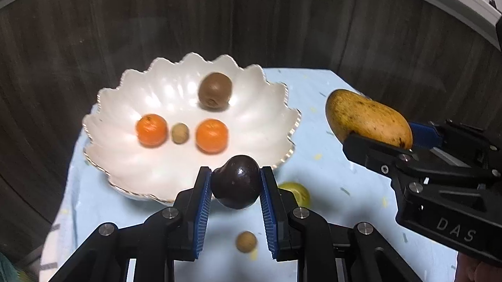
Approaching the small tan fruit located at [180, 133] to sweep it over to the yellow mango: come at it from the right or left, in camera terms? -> left
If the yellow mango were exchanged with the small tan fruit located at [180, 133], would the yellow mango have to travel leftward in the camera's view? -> yes
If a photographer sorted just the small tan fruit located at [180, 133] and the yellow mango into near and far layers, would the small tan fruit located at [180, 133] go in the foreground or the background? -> the background
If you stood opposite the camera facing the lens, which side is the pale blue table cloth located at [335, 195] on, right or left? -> left
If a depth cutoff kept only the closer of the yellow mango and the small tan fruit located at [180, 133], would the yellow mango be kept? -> yes
